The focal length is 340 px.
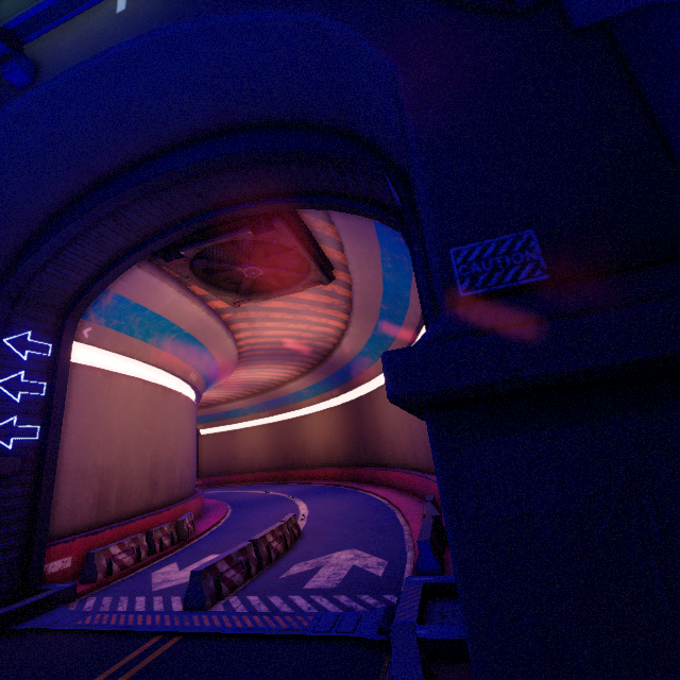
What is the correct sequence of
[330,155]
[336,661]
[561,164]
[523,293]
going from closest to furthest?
[523,293], [561,164], [336,661], [330,155]

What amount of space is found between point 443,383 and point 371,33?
5578 millimetres

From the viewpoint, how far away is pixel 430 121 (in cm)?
447

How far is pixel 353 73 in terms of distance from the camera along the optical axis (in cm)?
621

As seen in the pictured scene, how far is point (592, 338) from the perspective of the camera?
8.72 ft

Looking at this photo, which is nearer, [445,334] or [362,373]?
[445,334]

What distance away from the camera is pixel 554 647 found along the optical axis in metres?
2.47

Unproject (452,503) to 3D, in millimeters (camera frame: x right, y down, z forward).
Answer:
(954, 1388, 2895)

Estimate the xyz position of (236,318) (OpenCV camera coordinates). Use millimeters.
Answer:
(-6532, -1373, 21438)

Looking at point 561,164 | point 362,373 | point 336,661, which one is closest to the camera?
point 561,164

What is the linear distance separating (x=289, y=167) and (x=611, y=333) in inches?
365

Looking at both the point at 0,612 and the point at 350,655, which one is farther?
the point at 0,612

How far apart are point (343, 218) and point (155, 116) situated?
597cm

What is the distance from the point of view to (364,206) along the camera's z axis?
393 inches

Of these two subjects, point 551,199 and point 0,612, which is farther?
point 0,612

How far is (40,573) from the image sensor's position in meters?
10.4

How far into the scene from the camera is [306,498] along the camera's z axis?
25375 mm

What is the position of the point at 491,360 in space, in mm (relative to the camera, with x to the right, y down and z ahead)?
(1261, 173, 2832)

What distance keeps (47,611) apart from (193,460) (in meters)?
15.5

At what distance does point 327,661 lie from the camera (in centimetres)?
563

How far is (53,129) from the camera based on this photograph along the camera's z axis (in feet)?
29.0

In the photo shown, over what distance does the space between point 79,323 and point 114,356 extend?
2.76 m

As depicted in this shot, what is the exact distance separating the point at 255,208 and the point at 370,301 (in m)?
8.63
